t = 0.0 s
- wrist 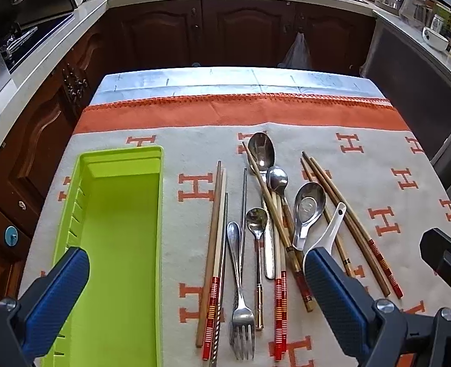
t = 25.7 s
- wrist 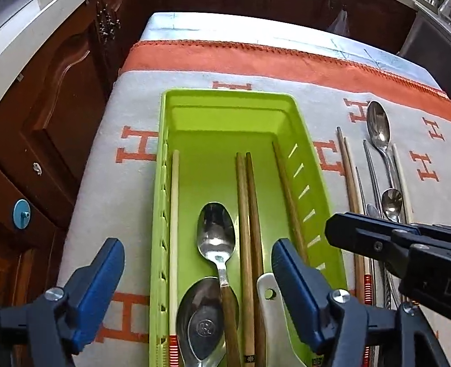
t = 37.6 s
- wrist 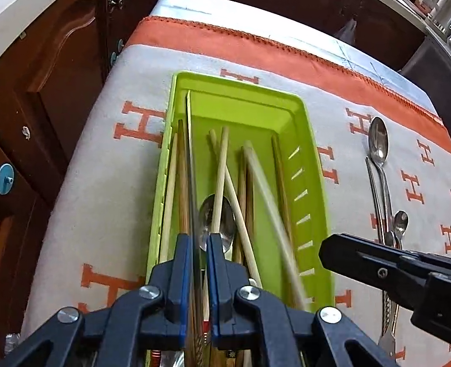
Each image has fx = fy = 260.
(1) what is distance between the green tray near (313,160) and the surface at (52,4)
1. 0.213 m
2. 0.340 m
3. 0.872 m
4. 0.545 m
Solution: 2.
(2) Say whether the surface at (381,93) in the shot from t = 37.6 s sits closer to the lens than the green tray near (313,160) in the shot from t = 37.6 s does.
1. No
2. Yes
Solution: 1.
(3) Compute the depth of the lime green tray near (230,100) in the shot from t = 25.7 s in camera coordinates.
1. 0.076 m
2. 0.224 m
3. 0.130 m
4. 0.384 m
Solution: 2.
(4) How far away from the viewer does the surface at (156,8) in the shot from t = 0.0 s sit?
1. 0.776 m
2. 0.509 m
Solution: 1.
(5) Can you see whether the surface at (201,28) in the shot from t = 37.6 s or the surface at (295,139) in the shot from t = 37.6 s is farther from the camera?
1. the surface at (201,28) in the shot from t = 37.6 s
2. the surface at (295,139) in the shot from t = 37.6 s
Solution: 1.
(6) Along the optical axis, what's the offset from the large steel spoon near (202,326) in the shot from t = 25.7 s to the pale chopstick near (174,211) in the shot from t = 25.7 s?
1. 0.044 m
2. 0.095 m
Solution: 1.
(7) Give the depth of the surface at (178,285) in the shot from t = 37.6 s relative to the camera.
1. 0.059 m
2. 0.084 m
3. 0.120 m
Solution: 2.
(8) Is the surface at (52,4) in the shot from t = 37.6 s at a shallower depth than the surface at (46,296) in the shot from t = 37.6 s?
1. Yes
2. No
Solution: 2.
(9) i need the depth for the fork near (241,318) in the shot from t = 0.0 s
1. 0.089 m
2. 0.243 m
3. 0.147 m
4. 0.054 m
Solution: 2.
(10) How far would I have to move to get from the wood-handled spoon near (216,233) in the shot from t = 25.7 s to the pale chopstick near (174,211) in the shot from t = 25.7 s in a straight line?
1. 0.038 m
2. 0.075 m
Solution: 1.
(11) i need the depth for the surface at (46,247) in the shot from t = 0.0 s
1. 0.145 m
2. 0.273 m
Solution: 2.
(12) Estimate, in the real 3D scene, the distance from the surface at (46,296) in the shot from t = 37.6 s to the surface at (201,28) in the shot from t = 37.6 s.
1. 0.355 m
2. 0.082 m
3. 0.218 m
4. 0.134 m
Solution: 1.
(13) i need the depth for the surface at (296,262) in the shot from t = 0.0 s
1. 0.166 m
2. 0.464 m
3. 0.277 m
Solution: 3.
